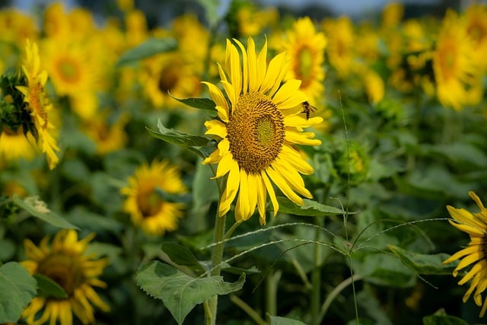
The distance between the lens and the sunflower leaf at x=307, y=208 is nine hundred twenty-eight millimetres.
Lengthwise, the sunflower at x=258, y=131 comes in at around one hundred seventy-one millimetres.
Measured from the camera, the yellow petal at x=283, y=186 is nine hundred thirty-six millimetres away.
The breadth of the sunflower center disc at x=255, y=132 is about seventy-three millimetres.
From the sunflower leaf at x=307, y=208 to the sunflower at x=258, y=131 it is eighty-four millimetres.
